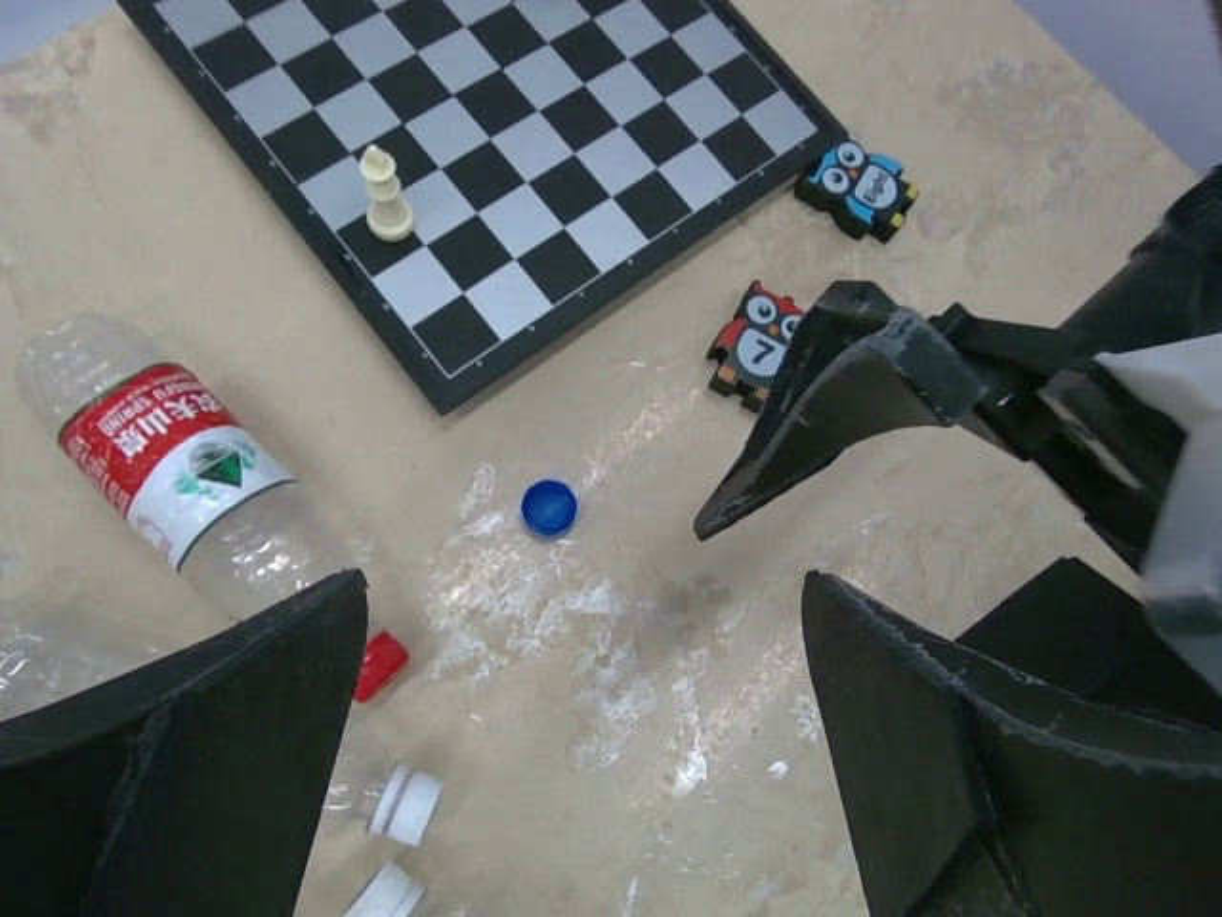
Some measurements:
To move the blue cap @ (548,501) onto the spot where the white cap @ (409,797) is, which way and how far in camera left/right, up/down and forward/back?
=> Left: 5.5 centimetres / down: 12.8 centimetres / back: 7.6 centimetres.
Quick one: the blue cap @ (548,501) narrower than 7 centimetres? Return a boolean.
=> True
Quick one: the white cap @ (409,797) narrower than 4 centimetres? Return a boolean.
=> True
